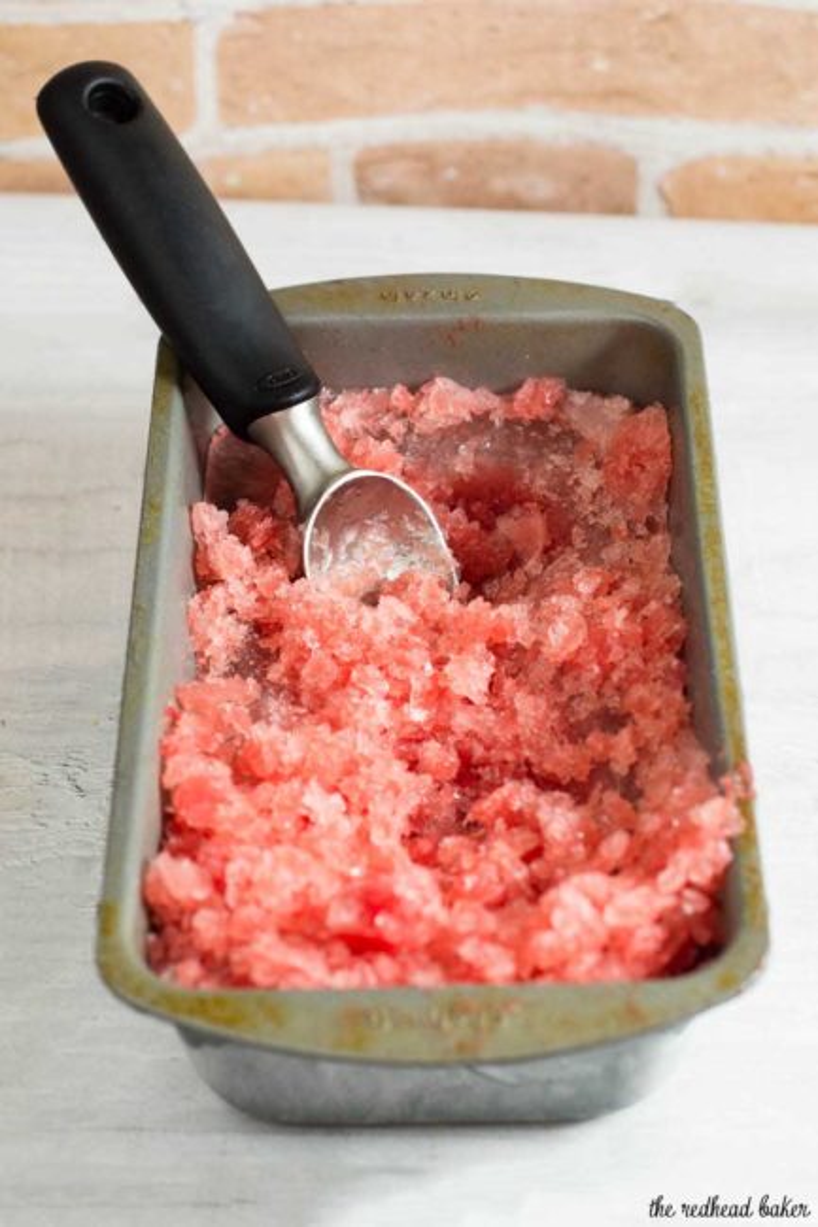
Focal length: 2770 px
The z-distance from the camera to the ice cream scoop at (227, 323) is 66.7 cm.
